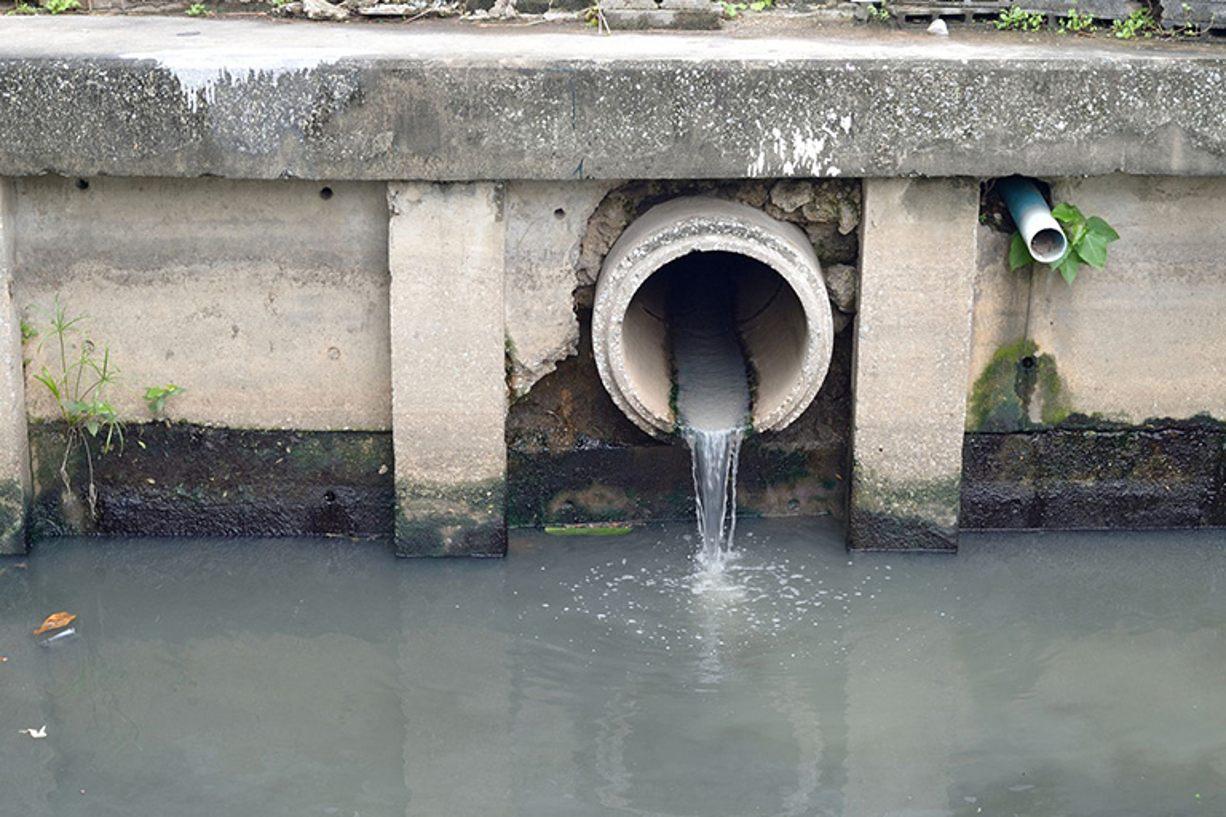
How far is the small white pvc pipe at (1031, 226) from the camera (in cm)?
590.2
